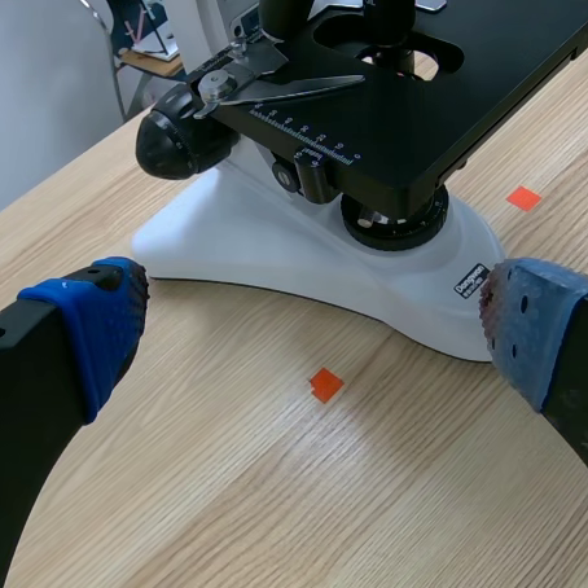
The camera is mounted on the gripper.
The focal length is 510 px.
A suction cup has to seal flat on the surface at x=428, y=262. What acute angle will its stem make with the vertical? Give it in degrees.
36
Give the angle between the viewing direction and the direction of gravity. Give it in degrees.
35
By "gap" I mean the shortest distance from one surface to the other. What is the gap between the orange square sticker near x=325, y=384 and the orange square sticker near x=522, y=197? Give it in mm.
195
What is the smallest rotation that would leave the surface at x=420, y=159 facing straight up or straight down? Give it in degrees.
3
